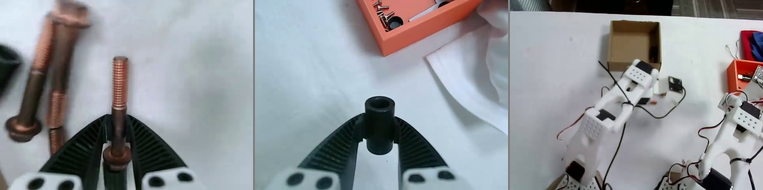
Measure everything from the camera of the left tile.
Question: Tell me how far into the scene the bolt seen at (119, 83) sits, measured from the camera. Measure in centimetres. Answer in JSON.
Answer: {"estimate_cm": 11.0}

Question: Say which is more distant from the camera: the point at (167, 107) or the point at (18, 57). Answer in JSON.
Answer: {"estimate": "point at (167, 107)"}

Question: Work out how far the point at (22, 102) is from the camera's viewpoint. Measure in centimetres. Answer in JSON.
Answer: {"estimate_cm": 10.9}

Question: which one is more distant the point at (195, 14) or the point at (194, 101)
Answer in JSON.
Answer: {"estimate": "point at (194, 101)"}

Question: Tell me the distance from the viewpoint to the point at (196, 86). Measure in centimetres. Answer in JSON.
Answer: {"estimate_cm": 12.1}

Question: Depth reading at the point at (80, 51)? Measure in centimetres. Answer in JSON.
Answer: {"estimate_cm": 10.8}

